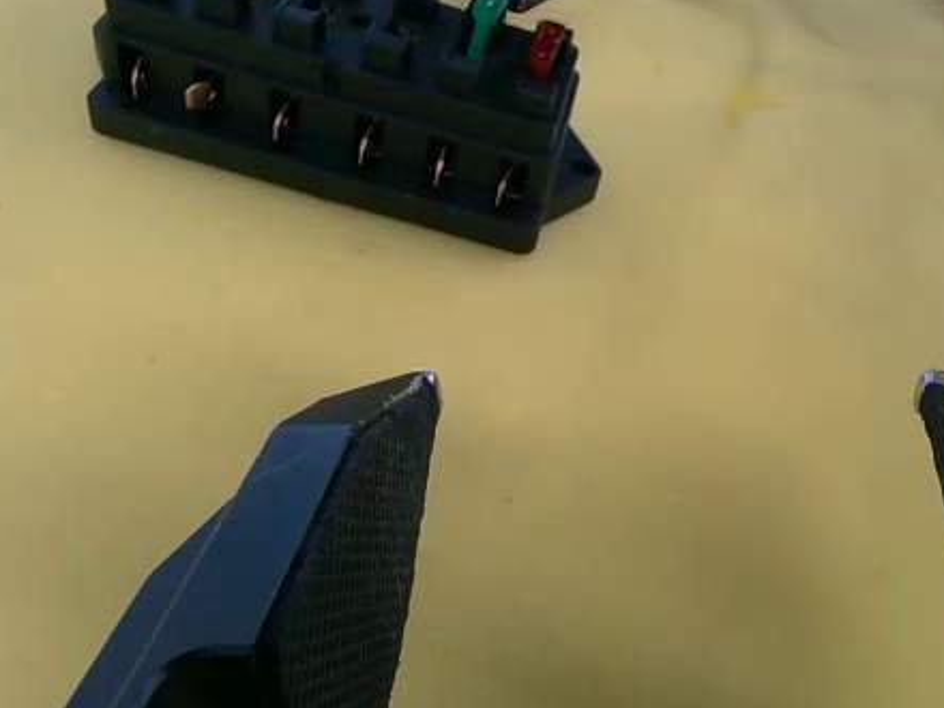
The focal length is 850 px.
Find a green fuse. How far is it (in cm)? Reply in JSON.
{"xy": [492, 7], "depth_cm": 16.7}
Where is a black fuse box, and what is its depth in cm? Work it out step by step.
Location: (258, 61)
Edge pixels: (105, 7), (585, 148)
Size in pixels = √((585 − 105)² + (148 − 7)²) = 500 px
Actual size ≈ 10.1 cm
Distance from the camera = focal length × actual size / size in pixels = 850 × 10.1 / 500 = 17.2 cm
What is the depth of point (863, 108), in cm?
26.3
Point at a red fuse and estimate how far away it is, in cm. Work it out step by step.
Location: (552, 35)
Edge pixels: (538, 81), (557, 24)
Size in pixels = √((557 − 538)² + (81 − 24)²) = 60 px
Actual size ≈ 1.2 cm
Distance from the camera = focal length × actual size / size in pixels = 850 × 1.2 / 60 = 17.0 cm
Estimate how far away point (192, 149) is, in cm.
17.6
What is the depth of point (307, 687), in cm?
6.0
